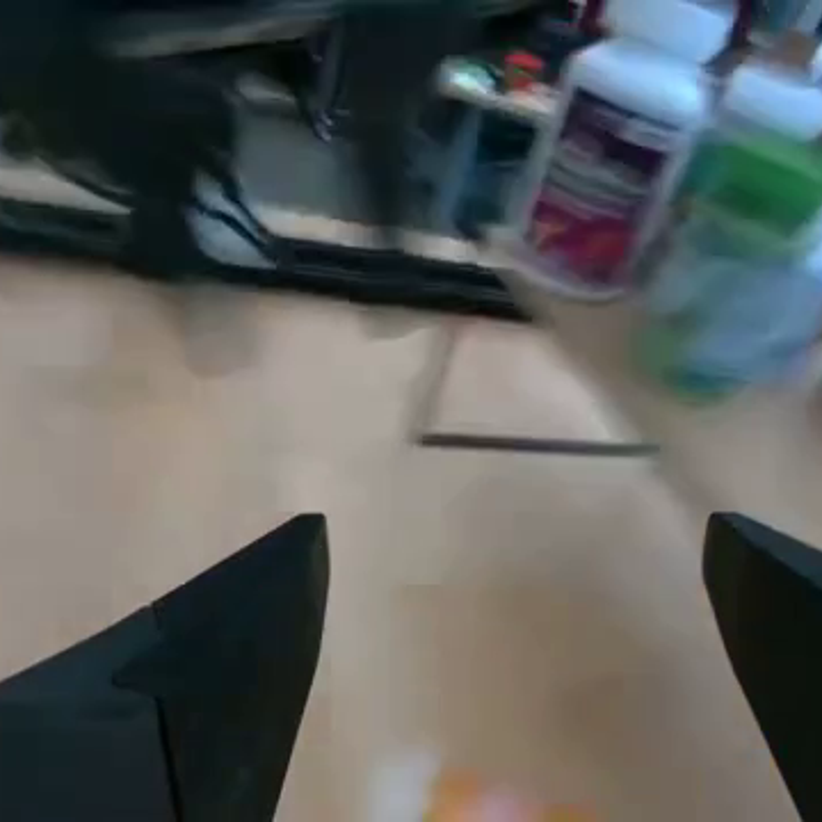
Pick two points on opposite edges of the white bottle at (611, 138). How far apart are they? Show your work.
Physical size ≈ 5.7 cm
Edge pixels: (556, 116), (679, 166)
Size in pixels = √((679 - 556)² + (166 - 116)²) = 133 px
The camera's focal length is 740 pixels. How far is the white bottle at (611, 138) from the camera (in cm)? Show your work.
Distance from the camera = focal length × physical size / size in pixels = 740 × 5.7 / 133 = 31.7 cm
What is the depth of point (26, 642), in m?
0.280
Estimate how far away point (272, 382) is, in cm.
47.5
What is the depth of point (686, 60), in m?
0.306
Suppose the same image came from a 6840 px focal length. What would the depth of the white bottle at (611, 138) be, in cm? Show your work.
Distance from the camera = focal length × physical size / size in pixels = 6840 × 5.7 / 133 = 293.1 cm
